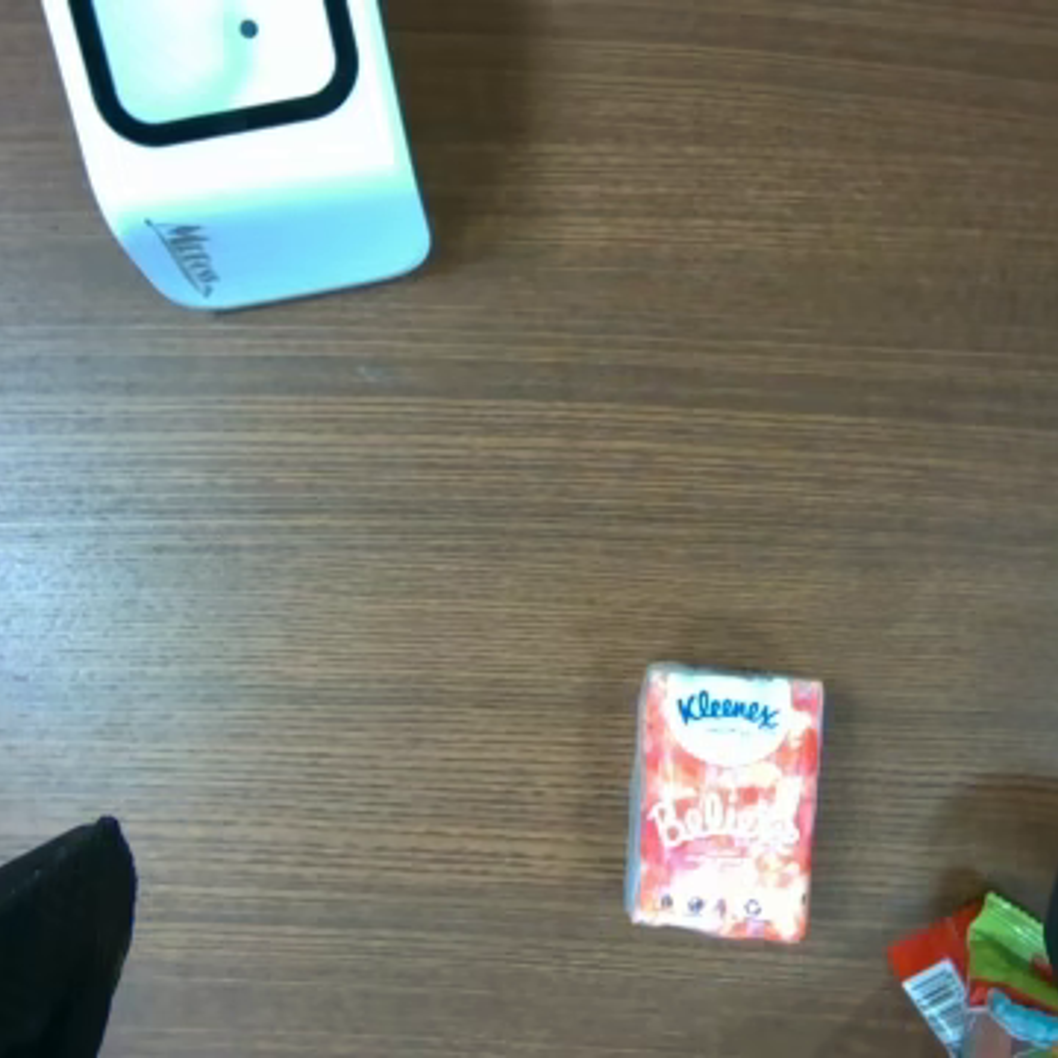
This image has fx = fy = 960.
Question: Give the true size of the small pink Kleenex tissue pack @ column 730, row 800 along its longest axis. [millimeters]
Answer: Probably 73 millimeters.

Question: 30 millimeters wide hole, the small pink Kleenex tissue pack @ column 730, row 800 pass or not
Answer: no

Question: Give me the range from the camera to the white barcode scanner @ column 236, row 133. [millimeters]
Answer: It's roughly 262 millimeters from the lens.

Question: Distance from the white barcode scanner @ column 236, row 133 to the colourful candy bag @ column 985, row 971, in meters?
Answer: About 0.325 meters.

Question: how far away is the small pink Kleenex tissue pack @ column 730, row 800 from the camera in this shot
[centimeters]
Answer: 26.9 centimeters from the camera.

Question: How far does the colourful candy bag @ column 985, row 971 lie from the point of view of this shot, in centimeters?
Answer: That's 28.3 centimeters.

